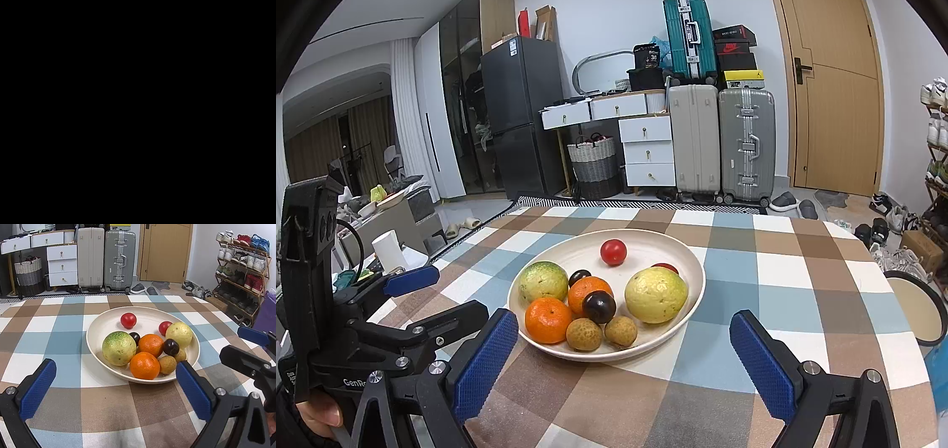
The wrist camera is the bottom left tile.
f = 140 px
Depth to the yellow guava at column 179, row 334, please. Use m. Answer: 0.254 meters from the camera.
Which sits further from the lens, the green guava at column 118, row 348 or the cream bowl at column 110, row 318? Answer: The cream bowl.
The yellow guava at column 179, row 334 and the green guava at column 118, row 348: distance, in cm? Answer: Roughly 11.7 centimeters.
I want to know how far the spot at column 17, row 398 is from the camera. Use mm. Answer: The camera is 49 millimeters from the spot at column 17, row 398.
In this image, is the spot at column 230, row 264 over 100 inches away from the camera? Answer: no
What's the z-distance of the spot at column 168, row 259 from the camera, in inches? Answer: 89.9 inches.
